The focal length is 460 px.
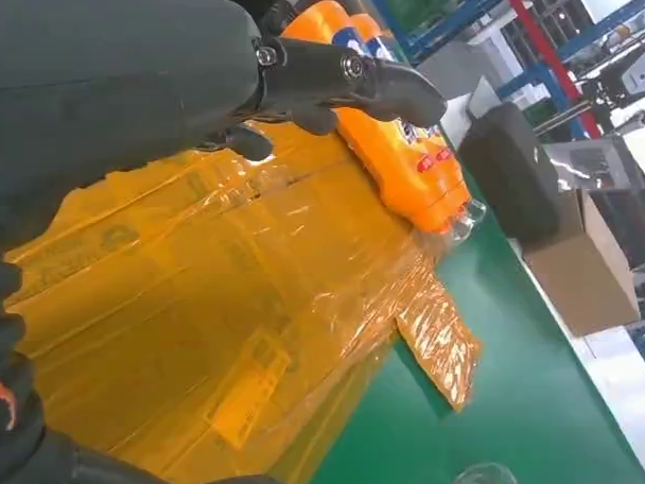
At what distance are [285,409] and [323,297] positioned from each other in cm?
10.2

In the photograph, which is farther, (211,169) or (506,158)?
(506,158)

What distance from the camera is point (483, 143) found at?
80.4 cm

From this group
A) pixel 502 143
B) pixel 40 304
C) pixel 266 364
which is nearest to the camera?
pixel 40 304

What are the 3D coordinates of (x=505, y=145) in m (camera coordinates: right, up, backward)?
(0.325, 0.171, -0.790)

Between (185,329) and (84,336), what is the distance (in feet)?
0.19

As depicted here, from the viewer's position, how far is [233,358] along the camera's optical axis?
11.58 inches

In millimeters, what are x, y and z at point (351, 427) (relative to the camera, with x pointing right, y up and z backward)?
(23, -144, -352)

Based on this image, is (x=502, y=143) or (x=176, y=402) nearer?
(x=176, y=402)

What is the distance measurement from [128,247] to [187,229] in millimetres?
45

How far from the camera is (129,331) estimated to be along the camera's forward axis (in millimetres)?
251

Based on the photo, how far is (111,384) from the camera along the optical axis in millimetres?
233

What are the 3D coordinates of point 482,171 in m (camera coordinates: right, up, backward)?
(0.295, 0.130, -0.823)

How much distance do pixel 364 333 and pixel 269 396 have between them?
0.414 feet

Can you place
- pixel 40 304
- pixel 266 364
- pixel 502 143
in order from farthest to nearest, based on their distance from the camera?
pixel 502 143 → pixel 266 364 → pixel 40 304

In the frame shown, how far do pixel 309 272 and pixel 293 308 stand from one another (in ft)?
0.14

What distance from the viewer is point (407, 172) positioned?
1.575 ft

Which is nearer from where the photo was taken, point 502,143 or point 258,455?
point 258,455

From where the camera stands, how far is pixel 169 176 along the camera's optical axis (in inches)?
12.42

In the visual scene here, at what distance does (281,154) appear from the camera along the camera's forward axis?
422 mm

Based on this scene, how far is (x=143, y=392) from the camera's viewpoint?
0.24 meters

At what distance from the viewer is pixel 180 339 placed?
272mm

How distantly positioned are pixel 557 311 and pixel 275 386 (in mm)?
769
